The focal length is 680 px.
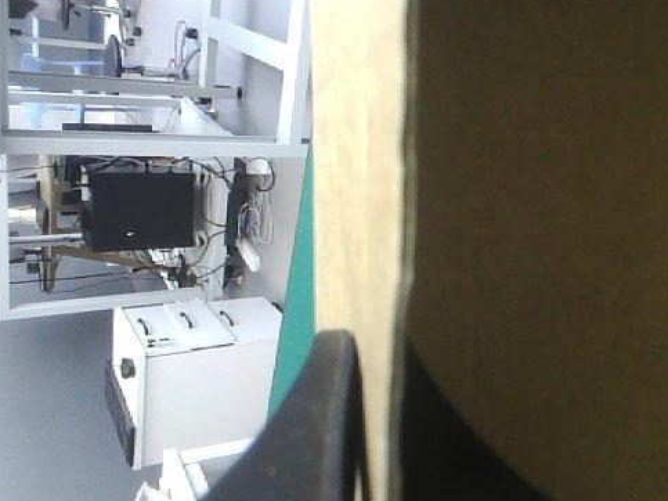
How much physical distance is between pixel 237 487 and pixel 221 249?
9.986ft

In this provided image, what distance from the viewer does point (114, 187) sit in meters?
2.805

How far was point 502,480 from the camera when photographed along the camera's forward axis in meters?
0.074

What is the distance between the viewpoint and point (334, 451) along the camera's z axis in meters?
0.082

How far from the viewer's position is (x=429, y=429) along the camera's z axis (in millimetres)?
85

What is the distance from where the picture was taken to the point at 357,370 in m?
0.105

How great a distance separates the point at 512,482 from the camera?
7.4 centimetres

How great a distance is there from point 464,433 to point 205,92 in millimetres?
3106

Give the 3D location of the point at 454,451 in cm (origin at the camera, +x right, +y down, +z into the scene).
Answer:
(1.4, 2.3, 8.0)

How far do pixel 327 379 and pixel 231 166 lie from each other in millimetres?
2891

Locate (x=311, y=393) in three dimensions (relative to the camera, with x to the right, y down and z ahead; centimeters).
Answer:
(-0.3, 1.9, 9.5)

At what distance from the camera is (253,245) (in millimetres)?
3036

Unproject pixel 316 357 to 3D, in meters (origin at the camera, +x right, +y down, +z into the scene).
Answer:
(-0.003, 0.016, 0.106)

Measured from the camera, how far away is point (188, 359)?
2599mm

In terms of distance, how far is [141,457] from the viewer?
264.8cm

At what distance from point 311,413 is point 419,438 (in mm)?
15
